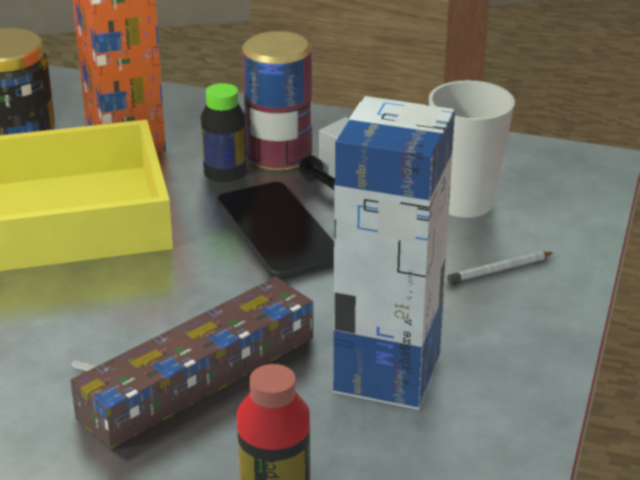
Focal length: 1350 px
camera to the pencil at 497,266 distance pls 117.1 cm
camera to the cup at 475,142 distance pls 119.7 cm
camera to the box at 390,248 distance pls 95.0 cm
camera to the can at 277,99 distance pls 127.5 cm
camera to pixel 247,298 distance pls 107.5 cm
